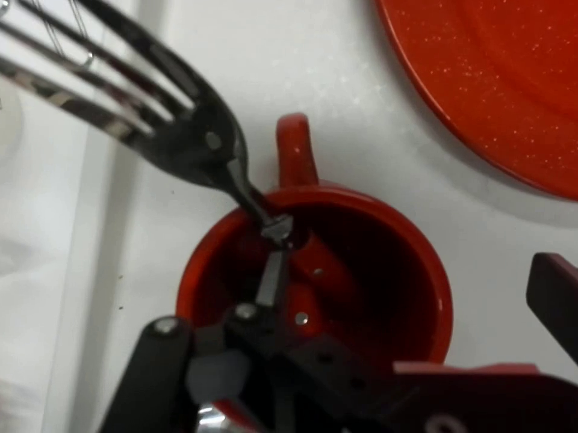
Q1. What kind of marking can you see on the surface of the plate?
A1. The plate is covered in small, pale speckles.

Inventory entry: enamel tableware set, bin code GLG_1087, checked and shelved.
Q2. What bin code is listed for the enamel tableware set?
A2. The bin code listed is GLG_1087.

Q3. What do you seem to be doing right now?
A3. I seem to be putting a fork into a red mug, or taking it out.

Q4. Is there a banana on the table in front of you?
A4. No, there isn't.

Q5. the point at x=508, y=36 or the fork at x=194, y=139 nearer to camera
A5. the fork at x=194, y=139

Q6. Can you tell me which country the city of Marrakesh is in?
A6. Marrakesh is in Morocco.

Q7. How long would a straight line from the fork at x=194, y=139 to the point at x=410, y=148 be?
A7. 0.124 metres

